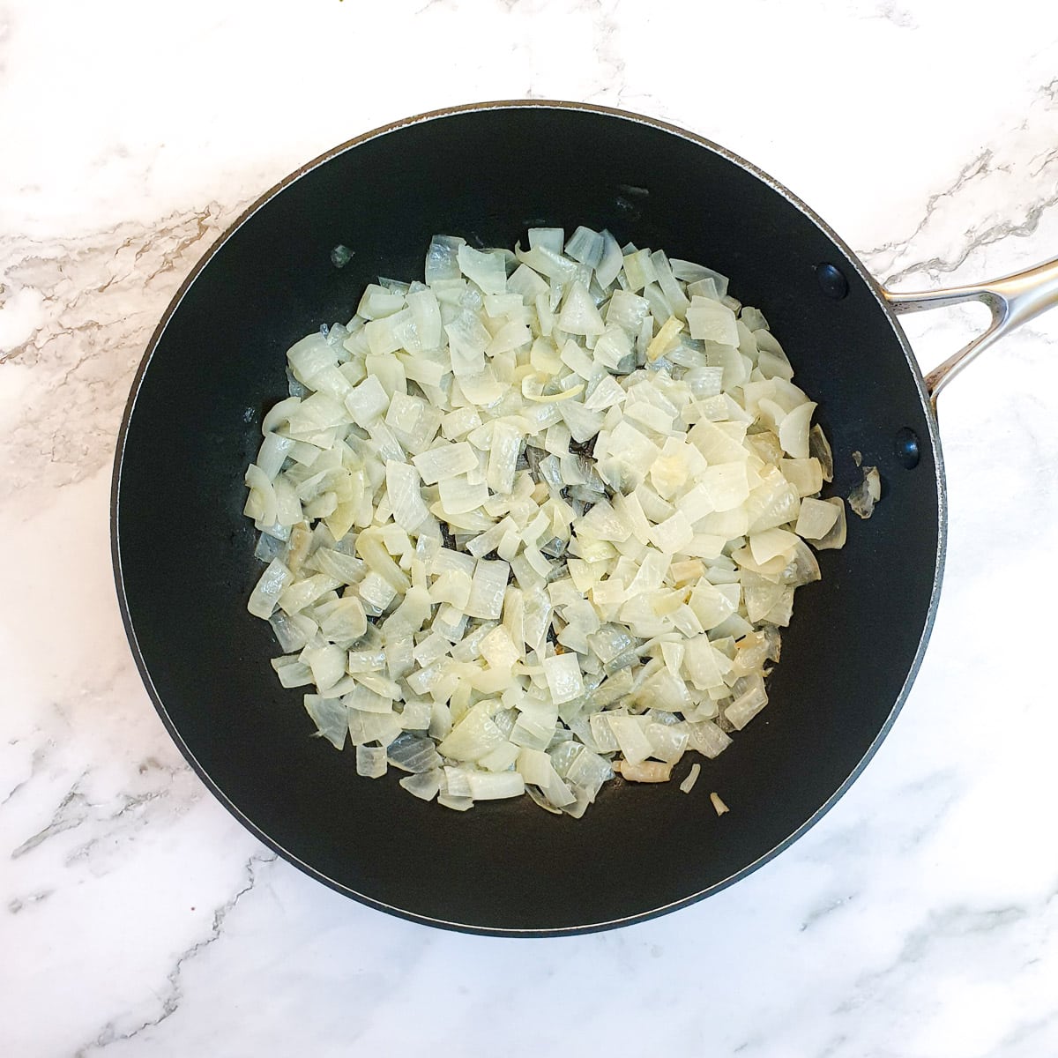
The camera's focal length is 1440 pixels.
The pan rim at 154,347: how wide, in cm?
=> Close to 28.0 centimetres.
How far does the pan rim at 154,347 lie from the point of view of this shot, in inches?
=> Depth: 19.0 inches.
